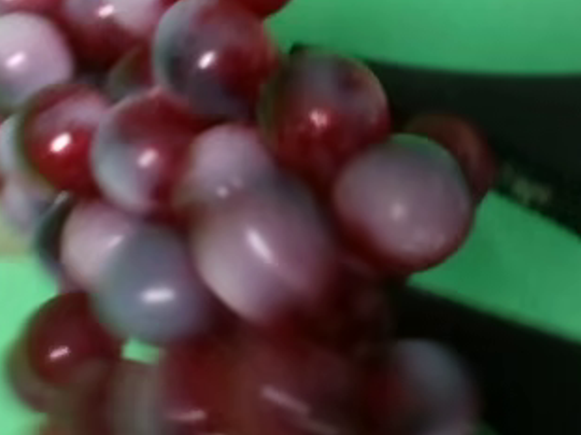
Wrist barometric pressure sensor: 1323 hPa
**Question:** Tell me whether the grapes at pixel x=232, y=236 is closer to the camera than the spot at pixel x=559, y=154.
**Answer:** yes

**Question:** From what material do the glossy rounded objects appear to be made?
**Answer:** They appear to be made of shiny plastic, although this cannot be confirmed from the image alone.

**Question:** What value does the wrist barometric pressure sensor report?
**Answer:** The wrist barometric pressure sensor reports 1323 hPa.

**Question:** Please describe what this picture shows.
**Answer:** The picture shows a somewhat blurry close-up of a bunch of glossy red and pale purple grapes, with two dark bar-like shapes at the right and a bright green background.

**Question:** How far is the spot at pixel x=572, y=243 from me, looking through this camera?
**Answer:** 472 mm

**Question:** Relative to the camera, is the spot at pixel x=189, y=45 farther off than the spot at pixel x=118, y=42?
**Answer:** no

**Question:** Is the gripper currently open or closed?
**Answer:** The gripper appears to be open, as the two dark fingers are spread apart.

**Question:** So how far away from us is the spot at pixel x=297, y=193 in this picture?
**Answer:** 148 mm

